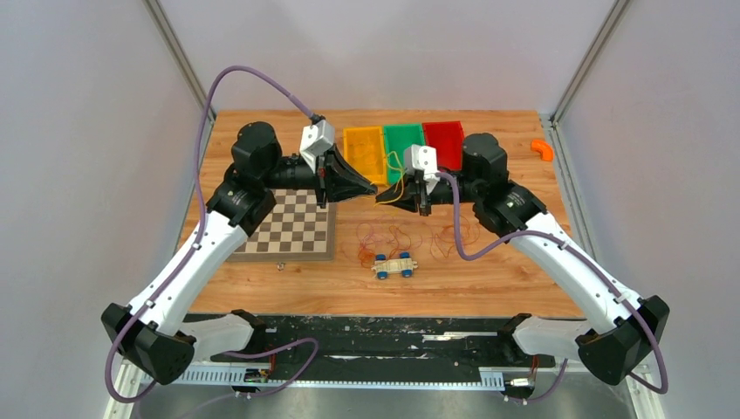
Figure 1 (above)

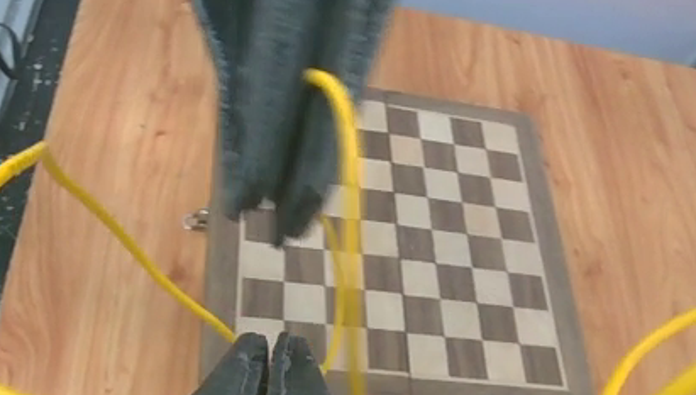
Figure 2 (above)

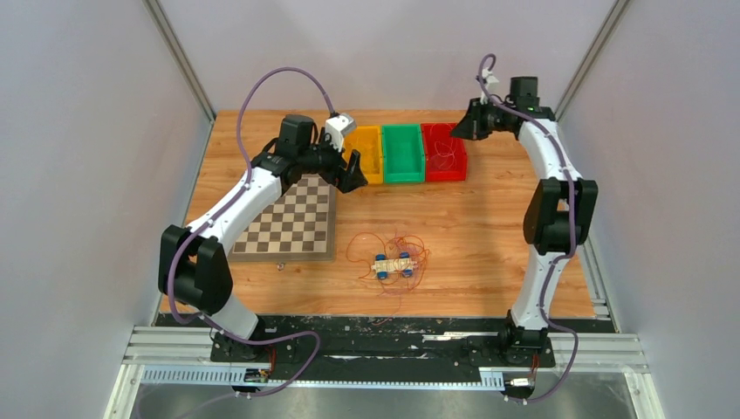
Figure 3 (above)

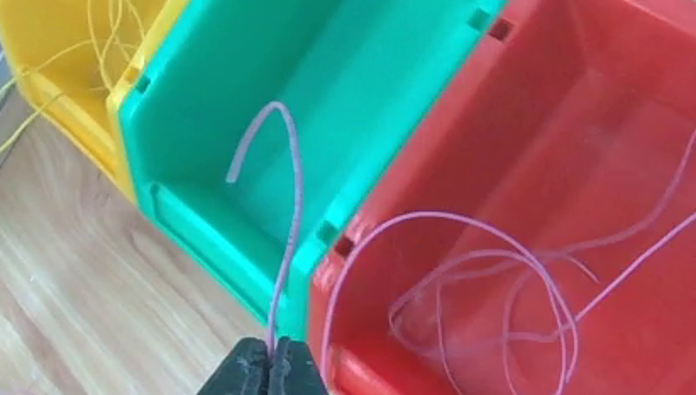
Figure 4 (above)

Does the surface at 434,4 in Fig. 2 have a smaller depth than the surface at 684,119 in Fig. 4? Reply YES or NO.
NO.
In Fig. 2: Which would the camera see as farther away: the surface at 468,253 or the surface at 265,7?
The surface at 468,253.
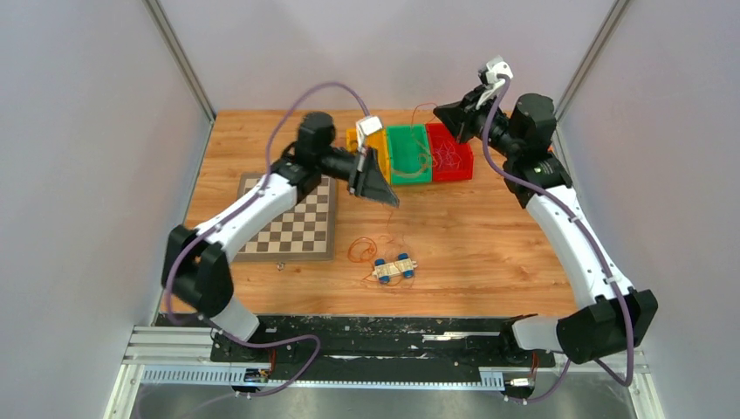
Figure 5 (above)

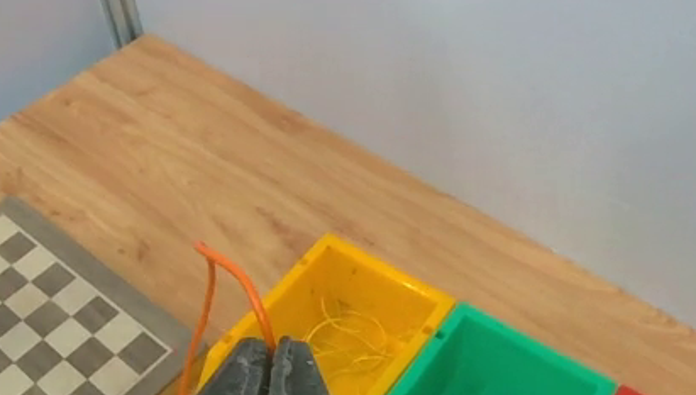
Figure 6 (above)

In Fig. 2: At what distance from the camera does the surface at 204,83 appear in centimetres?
63.7cm.
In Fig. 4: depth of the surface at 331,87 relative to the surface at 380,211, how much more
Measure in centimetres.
11.1cm.
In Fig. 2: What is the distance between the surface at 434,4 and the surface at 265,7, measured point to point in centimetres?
75.0cm.
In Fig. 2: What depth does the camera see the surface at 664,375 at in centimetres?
58.9cm.
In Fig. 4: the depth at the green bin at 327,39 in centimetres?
36.8cm.
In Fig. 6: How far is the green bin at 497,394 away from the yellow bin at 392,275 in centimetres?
12.3cm.
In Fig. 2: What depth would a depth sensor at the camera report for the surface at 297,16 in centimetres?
9.7cm.
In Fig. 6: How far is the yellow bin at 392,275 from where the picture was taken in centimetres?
55.2cm.
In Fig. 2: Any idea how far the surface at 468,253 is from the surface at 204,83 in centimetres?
26.8cm.
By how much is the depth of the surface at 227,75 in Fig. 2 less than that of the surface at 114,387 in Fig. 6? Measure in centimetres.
43.1cm.
